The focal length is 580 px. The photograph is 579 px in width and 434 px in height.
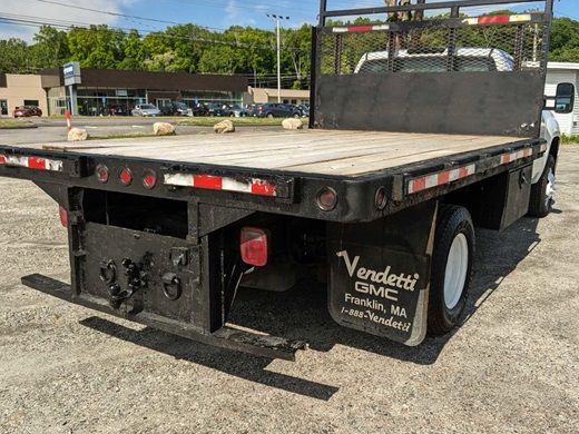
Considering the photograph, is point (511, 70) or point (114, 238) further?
point (511, 70)

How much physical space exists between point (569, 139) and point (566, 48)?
211 feet

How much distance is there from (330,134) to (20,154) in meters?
3.42

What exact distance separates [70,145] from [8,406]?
184cm

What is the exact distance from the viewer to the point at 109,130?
31.8 meters

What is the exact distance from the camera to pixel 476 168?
3571 mm

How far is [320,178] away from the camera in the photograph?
259 cm

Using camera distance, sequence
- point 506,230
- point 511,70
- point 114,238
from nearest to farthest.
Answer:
point 114,238, point 511,70, point 506,230

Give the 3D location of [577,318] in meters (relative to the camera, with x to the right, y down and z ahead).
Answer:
(2.30, 0.82, 4.55)

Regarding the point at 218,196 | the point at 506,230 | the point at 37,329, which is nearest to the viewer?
the point at 218,196

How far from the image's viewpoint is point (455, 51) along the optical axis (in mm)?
6313

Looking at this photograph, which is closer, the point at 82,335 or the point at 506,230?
the point at 82,335

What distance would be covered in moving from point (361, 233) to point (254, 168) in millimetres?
939

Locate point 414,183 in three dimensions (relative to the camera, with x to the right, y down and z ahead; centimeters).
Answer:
(61, -17, 281)

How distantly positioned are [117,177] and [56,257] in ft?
10.7

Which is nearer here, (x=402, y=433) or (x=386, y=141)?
(x=402, y=433)

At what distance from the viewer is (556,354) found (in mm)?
3891

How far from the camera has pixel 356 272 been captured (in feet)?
11.5

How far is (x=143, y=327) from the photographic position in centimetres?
432

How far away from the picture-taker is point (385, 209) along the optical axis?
2653 millimetres

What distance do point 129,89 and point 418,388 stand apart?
73177 mm

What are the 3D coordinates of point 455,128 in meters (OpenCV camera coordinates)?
(1.81, -0.96, 6.22)

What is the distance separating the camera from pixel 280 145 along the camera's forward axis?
453 cm
